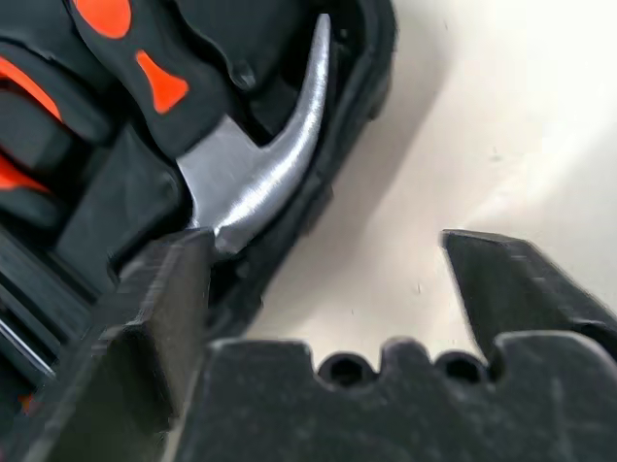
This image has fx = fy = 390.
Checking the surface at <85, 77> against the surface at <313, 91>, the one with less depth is the surface at <313, 91>.
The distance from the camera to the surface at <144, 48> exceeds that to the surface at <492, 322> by 36 millimetres.
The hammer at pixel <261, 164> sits 110 millimetres from the camera.
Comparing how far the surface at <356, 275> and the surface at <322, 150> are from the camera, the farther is the surface at <356, 275>.
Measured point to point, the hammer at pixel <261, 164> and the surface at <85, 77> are 76 millimetres apart.
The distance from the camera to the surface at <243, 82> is 115 millimetres.
